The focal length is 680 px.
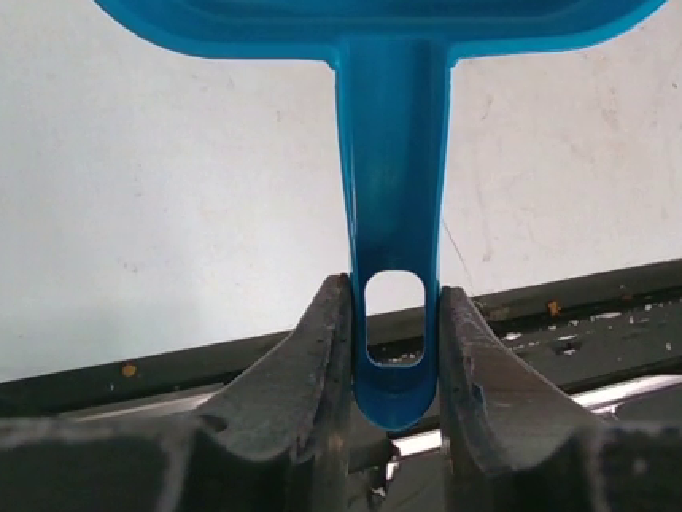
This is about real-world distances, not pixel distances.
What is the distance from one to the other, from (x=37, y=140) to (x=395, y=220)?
10.98 inches

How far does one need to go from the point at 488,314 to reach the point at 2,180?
28.1 centimetres

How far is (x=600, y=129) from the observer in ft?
1.477

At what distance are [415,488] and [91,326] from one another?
0.204m

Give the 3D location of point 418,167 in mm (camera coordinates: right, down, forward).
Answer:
(15, -16, 125)

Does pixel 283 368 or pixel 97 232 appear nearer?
pixel 283 368

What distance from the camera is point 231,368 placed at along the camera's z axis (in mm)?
384

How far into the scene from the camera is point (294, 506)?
76 millimetres

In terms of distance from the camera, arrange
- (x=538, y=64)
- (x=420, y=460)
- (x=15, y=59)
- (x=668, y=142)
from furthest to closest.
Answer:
(x=668, y=142) → (x=538, y=64) → (x=420, y=460) → (x=15, y=59)

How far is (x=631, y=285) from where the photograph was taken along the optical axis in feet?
1.518

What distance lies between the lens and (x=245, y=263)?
1.254ft

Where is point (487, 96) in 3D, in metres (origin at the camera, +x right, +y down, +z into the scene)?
(0.094, -0.102, 0.424)

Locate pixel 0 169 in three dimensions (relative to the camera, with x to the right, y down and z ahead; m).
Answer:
(-0.164, -0.043, 0.348)

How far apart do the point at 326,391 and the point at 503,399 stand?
0.97 inches

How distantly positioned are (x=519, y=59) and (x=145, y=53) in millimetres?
228

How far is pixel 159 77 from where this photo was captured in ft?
1.208

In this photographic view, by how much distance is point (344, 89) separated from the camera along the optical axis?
122 millimetres

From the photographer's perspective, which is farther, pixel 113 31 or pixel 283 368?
pixel 113 31

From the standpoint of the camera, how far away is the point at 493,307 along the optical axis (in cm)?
43.1

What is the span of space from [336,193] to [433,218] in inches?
10.63

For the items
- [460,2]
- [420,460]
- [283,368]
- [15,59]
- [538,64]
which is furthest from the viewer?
[538,64]

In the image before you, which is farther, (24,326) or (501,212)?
(501,212)

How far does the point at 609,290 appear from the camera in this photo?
0.458m
